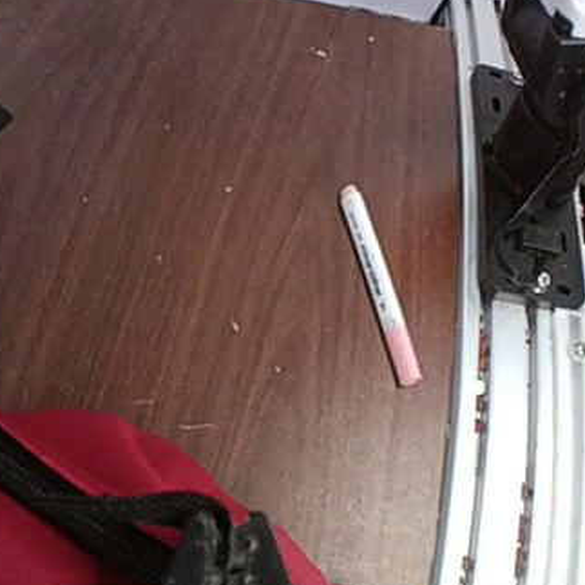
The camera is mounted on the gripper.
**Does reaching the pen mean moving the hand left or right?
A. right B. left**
A

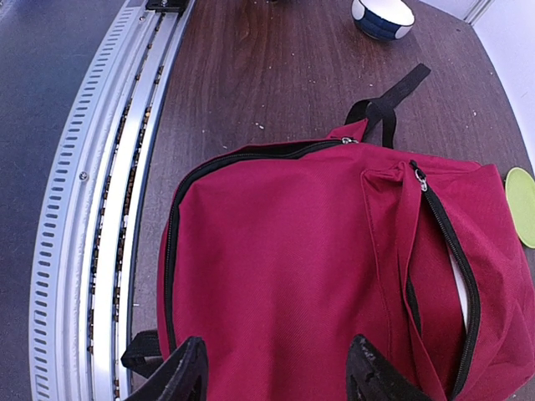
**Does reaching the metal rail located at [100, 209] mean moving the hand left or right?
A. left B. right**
A

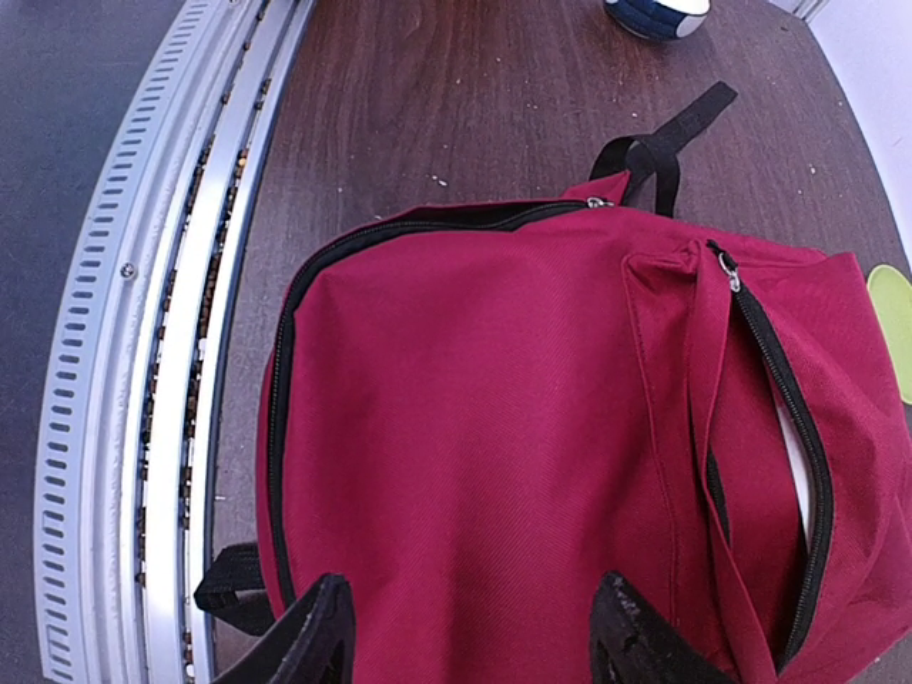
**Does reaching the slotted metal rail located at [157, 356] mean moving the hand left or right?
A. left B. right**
A

